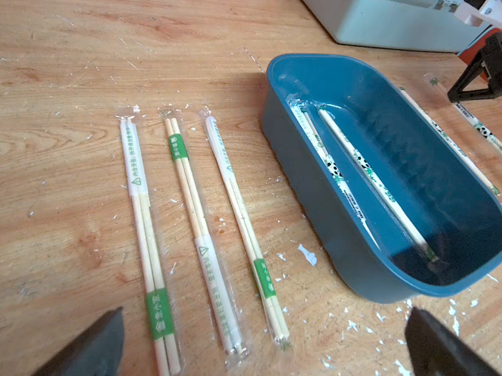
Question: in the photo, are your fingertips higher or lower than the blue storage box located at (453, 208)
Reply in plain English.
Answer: The fingertips are lower in the photo.

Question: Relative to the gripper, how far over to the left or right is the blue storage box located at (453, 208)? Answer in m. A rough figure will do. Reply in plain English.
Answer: Lining my fingers up with the blue storage box takes a sideways move of 0.19 meters to the right.

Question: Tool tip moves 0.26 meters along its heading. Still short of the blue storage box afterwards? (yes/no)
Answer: No.

